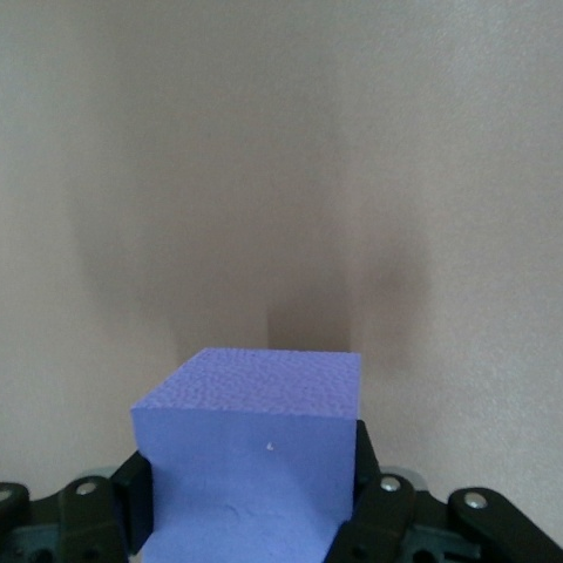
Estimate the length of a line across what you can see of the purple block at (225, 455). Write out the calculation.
Actual size: about 5.5 cm
Edges: (144, 455), (353, 455)
Size in pixels = 353 - 144 = 209 px
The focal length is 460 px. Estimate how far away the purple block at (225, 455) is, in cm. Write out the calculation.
Distance from the camera = focal length * actual size / size in pixels = 460 * 5.5 / 209 = 12.1 cm
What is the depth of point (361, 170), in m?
0.174
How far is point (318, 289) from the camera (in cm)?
18.4
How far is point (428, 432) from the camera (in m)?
0.183
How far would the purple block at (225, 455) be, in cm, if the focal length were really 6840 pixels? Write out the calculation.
Distance from the camera = focal length * actual size / size in pixels = 6840 * 5.5 / 209 = 180.0 cm
